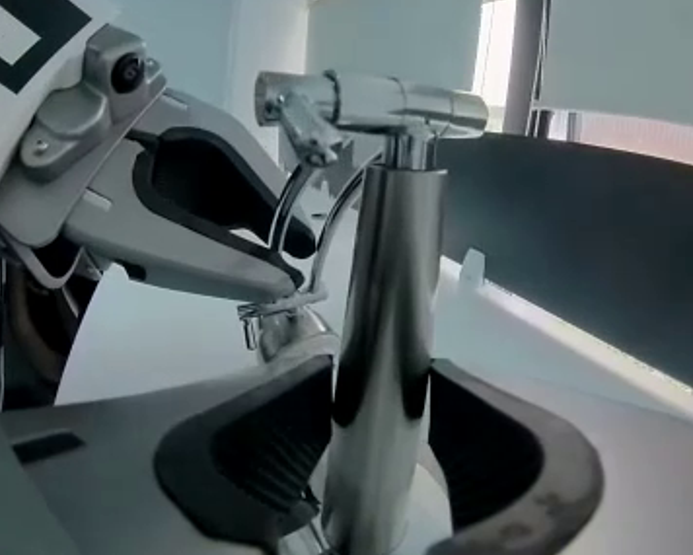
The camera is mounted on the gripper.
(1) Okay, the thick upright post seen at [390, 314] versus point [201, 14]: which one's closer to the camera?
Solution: The thick upright post seen at [390, 314] is in front.
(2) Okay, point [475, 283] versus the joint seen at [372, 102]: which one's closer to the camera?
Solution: The joint seen at [372, 102] is in front.
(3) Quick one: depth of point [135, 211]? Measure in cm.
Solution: It's roughly 10.6 centimetres from the lens.
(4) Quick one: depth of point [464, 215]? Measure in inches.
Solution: The depth is 18.7 inches.
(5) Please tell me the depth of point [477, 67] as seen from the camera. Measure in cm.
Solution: That's 54.7 centimetres.
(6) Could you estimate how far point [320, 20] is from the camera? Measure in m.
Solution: I'd estimate 1.154 metres.
